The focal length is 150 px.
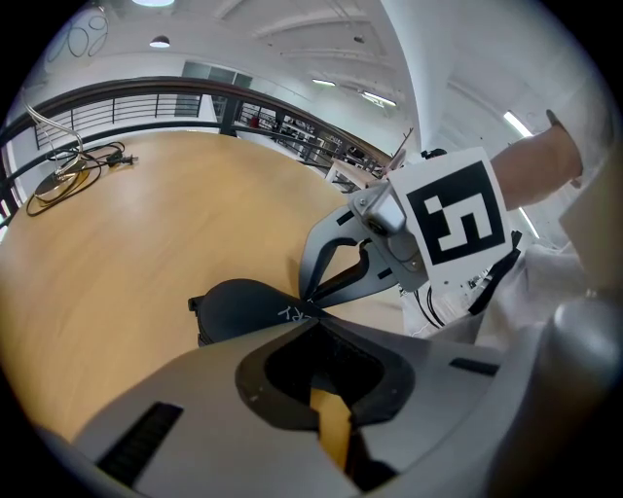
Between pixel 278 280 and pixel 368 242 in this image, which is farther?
pixel 278 280

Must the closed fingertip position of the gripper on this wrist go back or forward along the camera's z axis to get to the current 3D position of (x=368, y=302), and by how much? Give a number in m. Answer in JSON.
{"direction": "forward", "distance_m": 0.120}

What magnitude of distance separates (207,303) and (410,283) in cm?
18.3

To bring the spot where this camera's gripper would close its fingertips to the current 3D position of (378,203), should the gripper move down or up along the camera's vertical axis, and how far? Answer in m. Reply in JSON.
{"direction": "up", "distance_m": 0.083}

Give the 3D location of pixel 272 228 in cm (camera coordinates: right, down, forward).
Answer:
(-7.1, -3.5, 24.4)

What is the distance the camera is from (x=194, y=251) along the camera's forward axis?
15.4 centimetres

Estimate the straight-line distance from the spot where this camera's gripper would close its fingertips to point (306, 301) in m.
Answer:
0.052

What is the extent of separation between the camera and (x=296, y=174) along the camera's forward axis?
1.559 ft

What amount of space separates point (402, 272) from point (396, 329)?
16.6 cm

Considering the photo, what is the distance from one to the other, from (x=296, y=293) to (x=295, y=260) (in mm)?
55

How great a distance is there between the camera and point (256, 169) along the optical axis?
372 mm

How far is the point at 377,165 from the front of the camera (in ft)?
8.521

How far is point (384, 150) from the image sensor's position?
178.85 inches

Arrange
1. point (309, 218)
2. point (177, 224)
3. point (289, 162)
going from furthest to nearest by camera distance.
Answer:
point (289, 162)
point (309, 218)
point (177, 224)

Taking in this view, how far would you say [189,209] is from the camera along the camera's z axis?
187 millimetres

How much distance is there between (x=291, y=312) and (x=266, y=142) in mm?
4874

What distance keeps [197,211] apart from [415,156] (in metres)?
6.175

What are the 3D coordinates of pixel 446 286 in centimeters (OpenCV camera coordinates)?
(9.5, 2.7, 8.2)

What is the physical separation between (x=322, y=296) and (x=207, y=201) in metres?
0.241

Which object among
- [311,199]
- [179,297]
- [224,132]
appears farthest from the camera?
[224,132]

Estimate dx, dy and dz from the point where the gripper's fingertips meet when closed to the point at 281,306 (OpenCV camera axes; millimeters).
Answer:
(-36, -1, 14)

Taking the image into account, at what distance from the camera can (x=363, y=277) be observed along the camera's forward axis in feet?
0.441

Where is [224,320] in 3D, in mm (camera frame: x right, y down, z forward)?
(-74, 60, 104)

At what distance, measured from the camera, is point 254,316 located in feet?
0.369

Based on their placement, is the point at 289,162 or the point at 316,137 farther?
the point at 316,137

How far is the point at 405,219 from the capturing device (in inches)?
3.45

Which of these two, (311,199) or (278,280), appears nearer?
(278,280)
